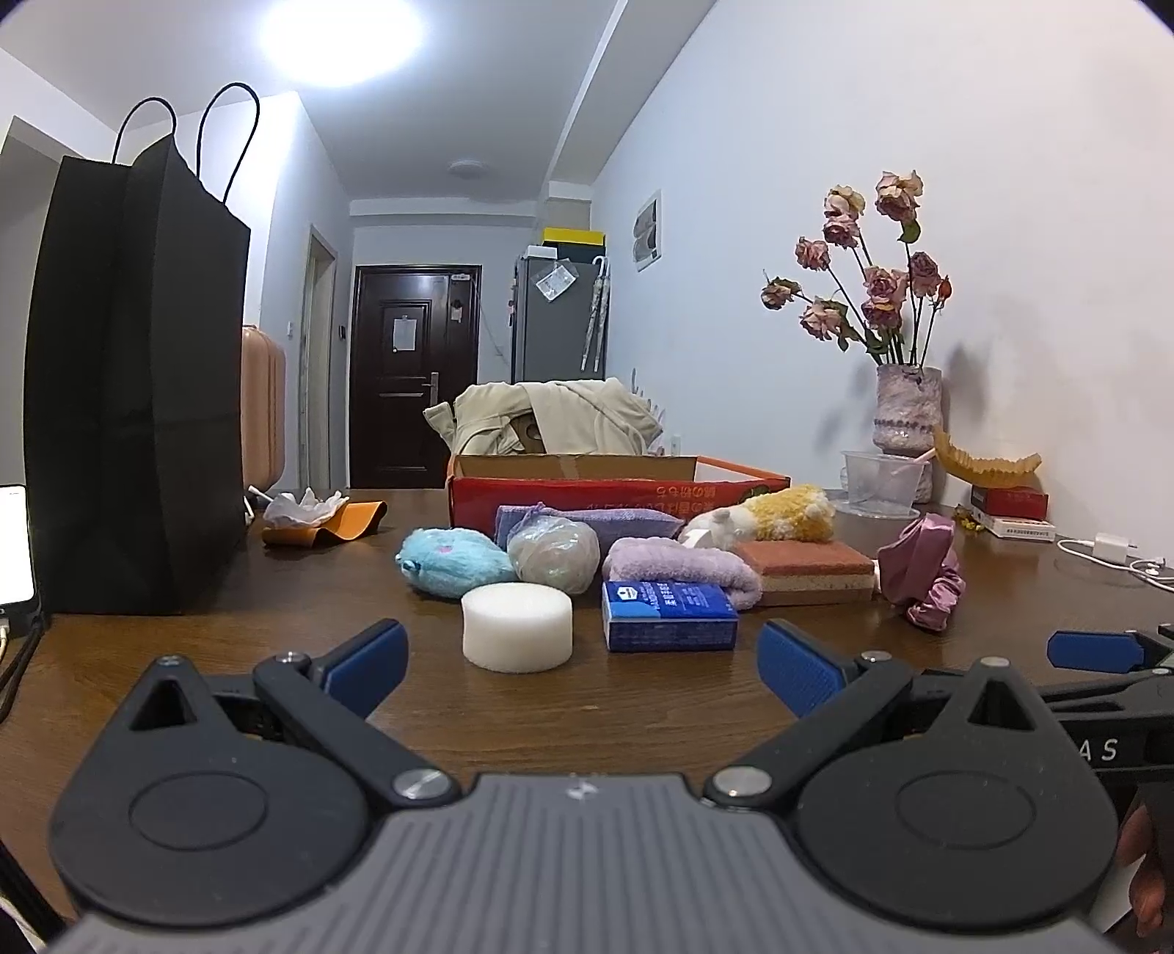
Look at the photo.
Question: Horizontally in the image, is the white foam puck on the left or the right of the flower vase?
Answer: left

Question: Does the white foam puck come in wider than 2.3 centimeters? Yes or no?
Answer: yes

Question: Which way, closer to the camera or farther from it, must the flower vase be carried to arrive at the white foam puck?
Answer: closer

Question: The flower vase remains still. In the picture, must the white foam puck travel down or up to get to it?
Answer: up

